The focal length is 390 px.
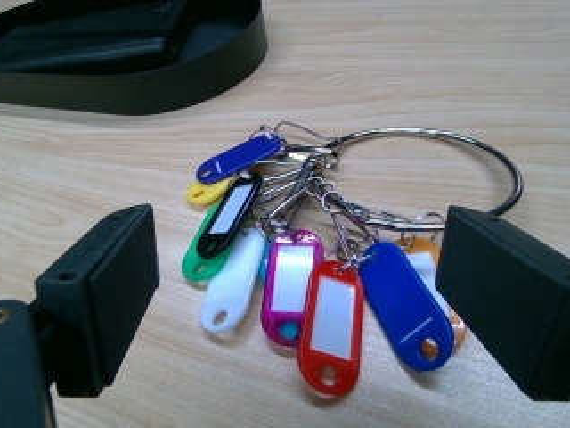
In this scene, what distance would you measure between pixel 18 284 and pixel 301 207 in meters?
0.136

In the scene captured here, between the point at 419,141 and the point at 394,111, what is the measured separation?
30 millimetres

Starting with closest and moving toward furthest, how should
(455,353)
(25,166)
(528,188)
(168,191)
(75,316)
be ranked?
(75,316) < (455,353) < (528,188) < (168,191) < (25,166)

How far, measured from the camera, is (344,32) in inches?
11.75

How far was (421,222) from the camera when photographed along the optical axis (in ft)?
0.480

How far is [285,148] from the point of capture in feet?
0.646

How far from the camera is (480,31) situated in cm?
27.2

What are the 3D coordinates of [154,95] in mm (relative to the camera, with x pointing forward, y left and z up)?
(246, 85, 77)

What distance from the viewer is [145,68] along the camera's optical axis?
293 mm

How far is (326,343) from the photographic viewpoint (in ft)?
0.421

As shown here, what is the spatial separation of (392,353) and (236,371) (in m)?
0.054

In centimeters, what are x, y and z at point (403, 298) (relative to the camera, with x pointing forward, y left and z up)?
(13.2, -4.0, -2.8)

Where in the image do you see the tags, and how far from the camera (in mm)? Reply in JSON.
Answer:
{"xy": [301, 282], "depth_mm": 146}

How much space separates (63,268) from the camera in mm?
66

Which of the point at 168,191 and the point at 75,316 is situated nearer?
the point at 75,316

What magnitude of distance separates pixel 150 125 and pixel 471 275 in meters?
0.217

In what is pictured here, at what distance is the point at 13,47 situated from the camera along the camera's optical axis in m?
0.335

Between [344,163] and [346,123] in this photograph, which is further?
[346,123]
